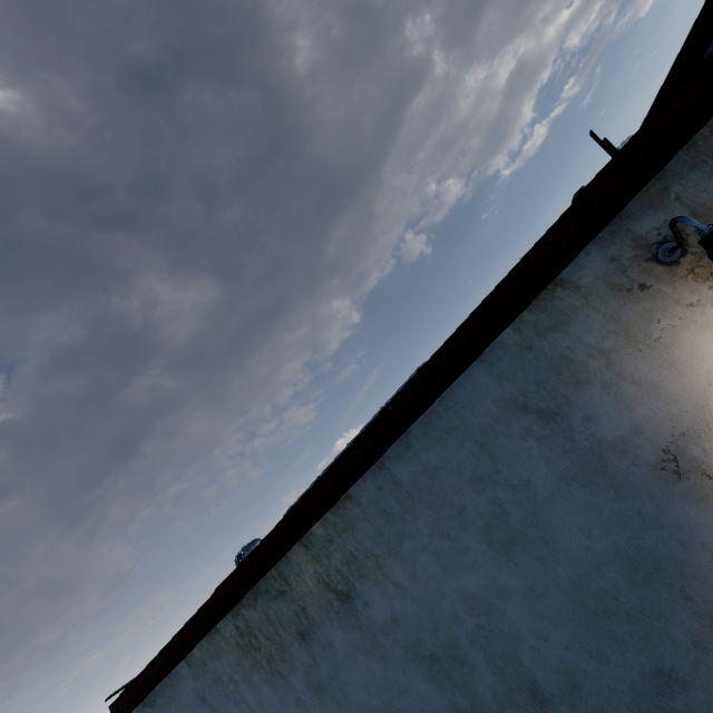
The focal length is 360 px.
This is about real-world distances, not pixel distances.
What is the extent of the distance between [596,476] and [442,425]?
1093mm

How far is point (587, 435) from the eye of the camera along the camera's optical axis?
8.18 ft

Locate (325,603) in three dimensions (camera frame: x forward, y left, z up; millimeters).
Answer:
(3445, 296, -2385)

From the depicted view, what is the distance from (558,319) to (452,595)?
2.35 meters

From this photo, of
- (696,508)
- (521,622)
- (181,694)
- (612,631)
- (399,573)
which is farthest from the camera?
(181,694)

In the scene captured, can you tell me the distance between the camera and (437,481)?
296cm

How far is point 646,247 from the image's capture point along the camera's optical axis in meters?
2.33

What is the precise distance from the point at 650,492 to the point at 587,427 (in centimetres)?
54

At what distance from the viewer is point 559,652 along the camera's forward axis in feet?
8.52

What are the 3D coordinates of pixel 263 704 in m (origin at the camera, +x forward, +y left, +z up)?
(3.81, 0.99, -3.72)

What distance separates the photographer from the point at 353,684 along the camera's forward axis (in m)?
3.34

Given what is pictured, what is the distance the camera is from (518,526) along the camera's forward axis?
2.70 metres

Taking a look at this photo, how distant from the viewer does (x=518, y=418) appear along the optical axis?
105 inches

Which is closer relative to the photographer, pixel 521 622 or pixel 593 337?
pixel 593 337

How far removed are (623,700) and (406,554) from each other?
1.67 metres

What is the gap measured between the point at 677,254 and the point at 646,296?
0.30m

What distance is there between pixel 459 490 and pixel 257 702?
3394 mm

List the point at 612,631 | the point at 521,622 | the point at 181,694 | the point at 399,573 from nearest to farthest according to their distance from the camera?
the point at 612,631
the point at 521,622
the point at 399,573
the point at 181,694

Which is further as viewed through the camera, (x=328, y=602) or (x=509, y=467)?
(x=328, y=602)

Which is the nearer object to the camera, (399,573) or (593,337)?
(593,337)

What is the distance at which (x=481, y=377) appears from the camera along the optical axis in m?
2.79

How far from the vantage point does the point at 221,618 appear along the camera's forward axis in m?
3.97

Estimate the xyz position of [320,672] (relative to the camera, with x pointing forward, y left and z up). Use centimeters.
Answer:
(349, 35, -309)
